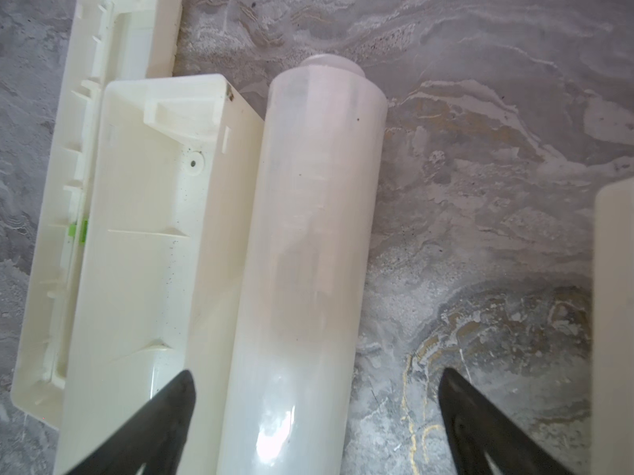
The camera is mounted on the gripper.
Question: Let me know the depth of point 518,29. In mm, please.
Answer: 159 mm.

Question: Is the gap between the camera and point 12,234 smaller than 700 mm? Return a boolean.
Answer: True

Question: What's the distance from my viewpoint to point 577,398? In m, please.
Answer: 0.143 m.

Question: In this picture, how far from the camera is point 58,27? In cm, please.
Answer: 29.0 cm.

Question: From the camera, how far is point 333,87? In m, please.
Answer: 0.125 m.

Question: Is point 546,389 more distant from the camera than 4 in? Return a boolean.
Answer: True

